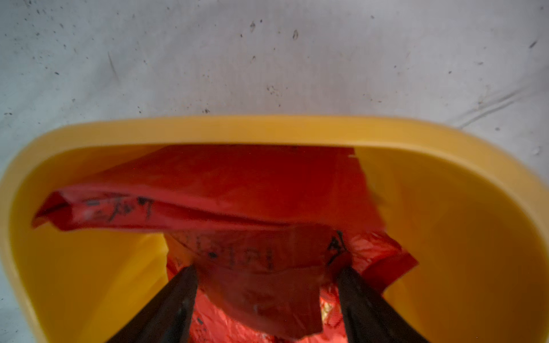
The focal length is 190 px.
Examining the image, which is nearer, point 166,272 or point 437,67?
point 437,67

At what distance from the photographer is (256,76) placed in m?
0.100

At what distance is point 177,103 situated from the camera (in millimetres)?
109

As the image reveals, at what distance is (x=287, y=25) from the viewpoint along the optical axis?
0.092m

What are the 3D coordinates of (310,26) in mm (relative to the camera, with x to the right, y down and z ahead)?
(19, -63, 91)

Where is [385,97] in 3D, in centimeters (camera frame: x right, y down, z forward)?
(5.7, -3.3, 9.4)

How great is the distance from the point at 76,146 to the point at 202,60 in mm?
73

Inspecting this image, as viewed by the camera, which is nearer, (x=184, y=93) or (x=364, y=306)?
(x=364, y=306)

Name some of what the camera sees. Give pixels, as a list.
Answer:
- red bag (261, 285)

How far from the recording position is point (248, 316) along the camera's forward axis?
84mm

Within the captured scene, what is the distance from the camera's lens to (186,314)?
0.279 ft

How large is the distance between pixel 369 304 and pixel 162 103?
133 mm

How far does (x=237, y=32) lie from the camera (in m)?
0.095

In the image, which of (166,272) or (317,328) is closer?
(317,328)

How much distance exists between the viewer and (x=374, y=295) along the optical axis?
72 millimetres

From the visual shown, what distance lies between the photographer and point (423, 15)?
3.30 inches

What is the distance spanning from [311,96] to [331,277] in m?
0.082

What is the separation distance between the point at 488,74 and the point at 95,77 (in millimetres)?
201
